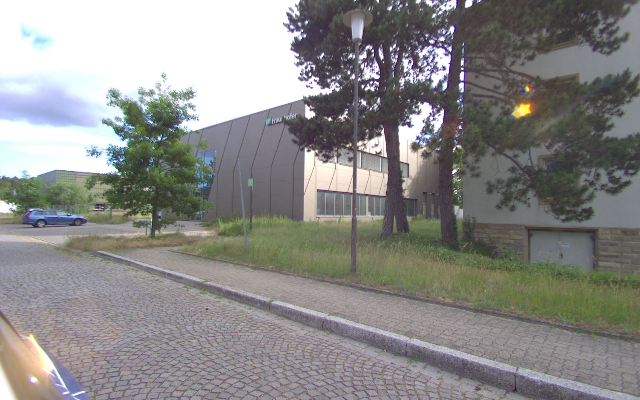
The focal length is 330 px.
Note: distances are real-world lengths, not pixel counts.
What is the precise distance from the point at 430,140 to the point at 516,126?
235 cm

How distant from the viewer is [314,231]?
2038 cm

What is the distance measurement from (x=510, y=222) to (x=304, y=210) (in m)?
14.0

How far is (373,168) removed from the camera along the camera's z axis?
3359cm

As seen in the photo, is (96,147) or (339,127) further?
(96,147)

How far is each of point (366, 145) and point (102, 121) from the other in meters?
11.8

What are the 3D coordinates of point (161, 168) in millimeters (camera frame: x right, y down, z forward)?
(-6045, -1156, 13075)

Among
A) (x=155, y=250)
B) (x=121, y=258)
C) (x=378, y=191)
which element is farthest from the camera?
(x=378, y=191)

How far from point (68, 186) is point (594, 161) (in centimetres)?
8331

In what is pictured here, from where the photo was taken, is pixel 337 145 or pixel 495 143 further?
pixel 337 145

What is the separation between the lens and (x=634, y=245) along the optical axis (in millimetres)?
13329

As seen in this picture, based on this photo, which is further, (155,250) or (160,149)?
(160,149)

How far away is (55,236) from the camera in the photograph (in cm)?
2038

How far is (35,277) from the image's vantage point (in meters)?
7.28

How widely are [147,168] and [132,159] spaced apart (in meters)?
0.65

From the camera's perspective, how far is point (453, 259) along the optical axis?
887 centimetres

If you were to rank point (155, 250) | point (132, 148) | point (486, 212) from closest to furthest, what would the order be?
1. point (155, 250)
2. point (132, 148)
3. point (486, 212)

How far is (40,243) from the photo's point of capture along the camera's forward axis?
622 inches

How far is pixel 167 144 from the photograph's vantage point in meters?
14.8

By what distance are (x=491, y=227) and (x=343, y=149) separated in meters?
9.91

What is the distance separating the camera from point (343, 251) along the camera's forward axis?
982 centimetres

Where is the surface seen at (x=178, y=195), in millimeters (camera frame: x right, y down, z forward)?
(-5706, -143, 13883)

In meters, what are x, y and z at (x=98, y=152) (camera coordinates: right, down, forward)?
(-8.88, -1.84, 13.66)
